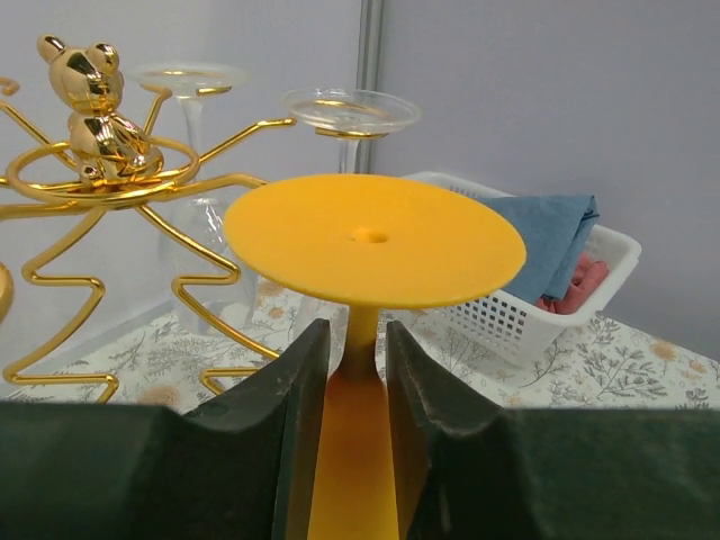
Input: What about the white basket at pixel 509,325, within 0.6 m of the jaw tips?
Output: Yes
